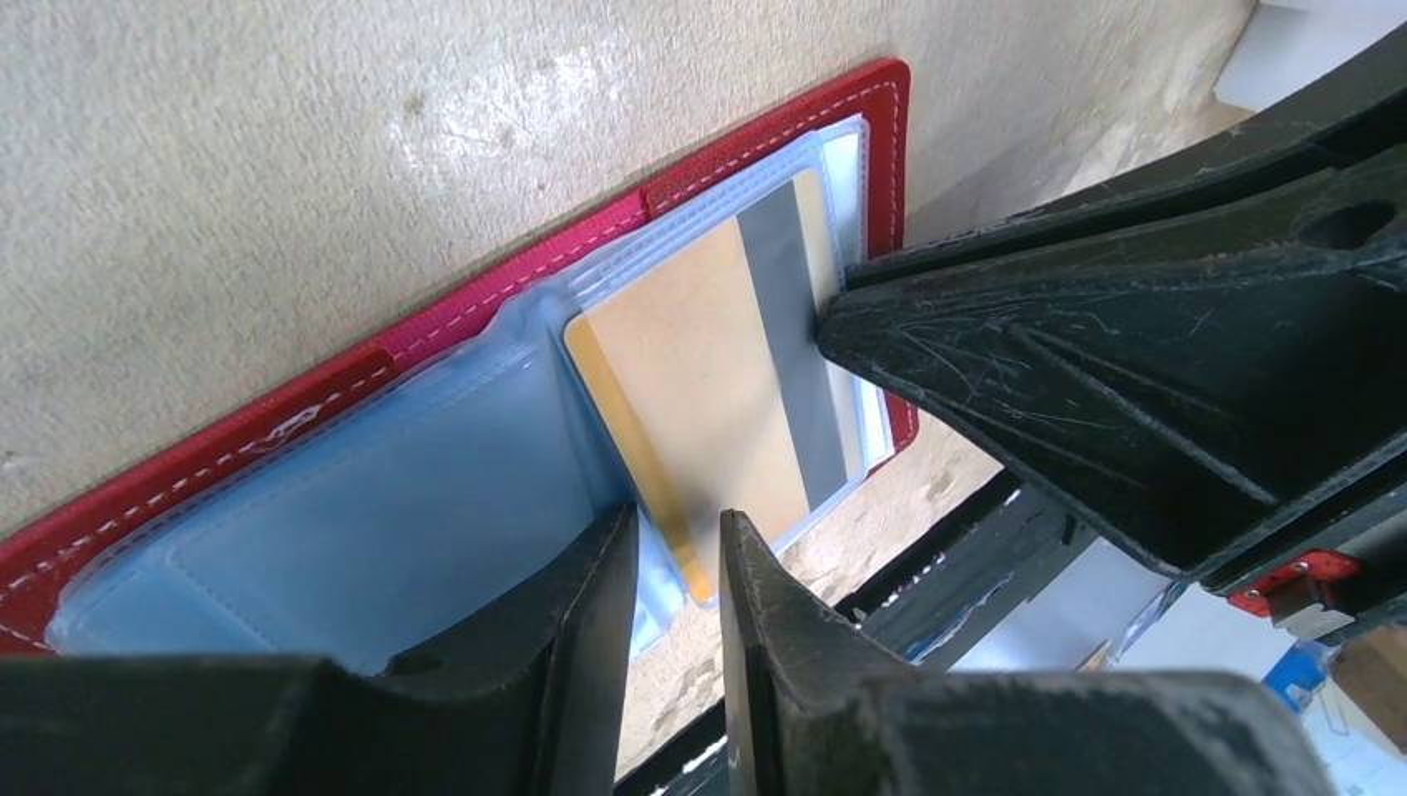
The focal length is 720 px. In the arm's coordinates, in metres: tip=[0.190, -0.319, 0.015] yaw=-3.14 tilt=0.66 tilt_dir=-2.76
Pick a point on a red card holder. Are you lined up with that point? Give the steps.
Red card holder: pixel (85, 529)
Spot straight below the gripper: (663, 508)
Gap right in the picture ~ -0.084 m
Gap up in the picture ~ 0.040 m (measured in the arm's xy plane; from this camera angle, the point appears below the landing spot)
Picture right, in the arm's axes = (cos(yaw), sin(yaw)) = (cos(-3.14), sin(-3.14)) = (-1.000, -0.002)
Picture up, in the arm's axes = (-sin(yaw), cos(yaw)) = (0.002, -1.000)
Move = gap right * picture right + gap up * picture up = -0.084 * (-1.000, -0.002) + 0.040 * (0.002, -1.000) = (0.084, -0.040) m
New position = tip + move = (0.190, -0.319) + (0.084, -0.040) = (0.274, -0.359) m
Length of the move = sqrt(0.084**2 + (-0.040)**2) = 0.093 m
Lined up (within 0.02 m)? 0.093 >= 0.02, so no
